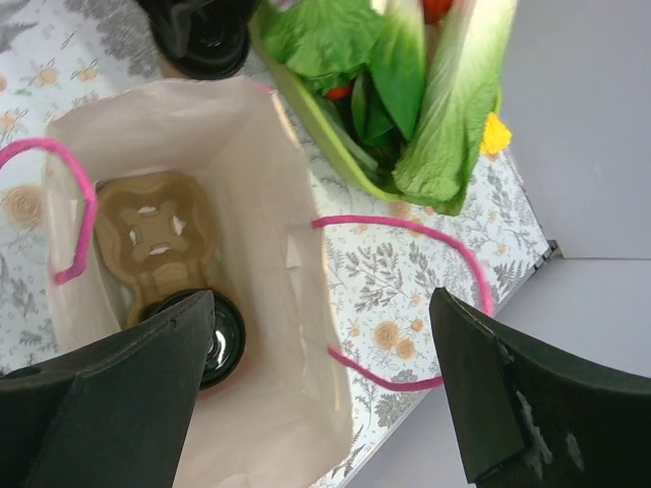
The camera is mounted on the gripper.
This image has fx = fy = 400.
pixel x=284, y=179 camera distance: 24.5 cm
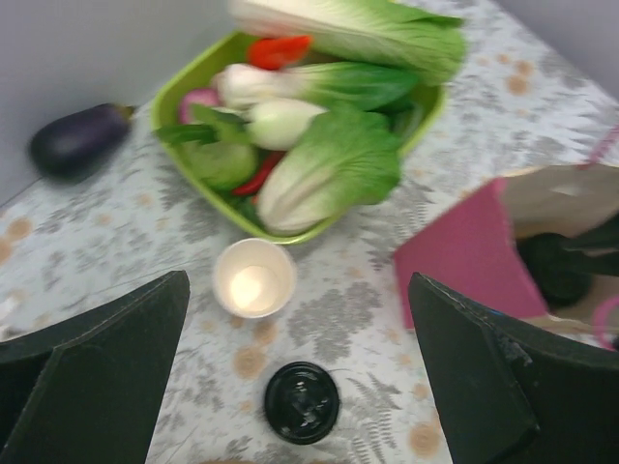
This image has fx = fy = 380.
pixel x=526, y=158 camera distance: 59.3 cm
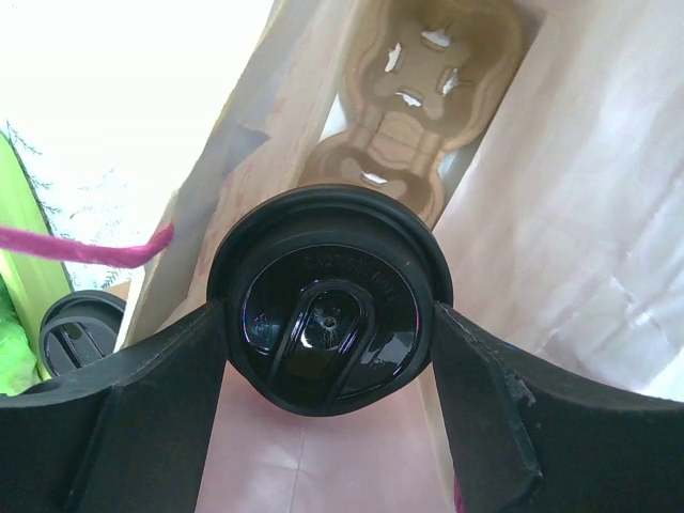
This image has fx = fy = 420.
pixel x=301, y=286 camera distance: 13.6 cm
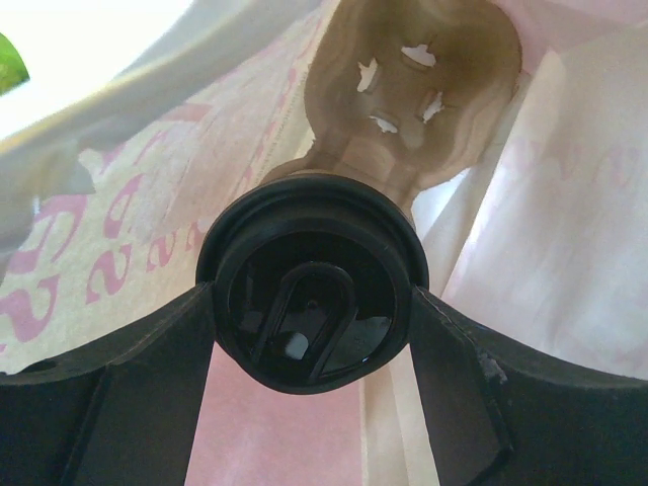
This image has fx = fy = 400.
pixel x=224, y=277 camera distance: 13.2 cm
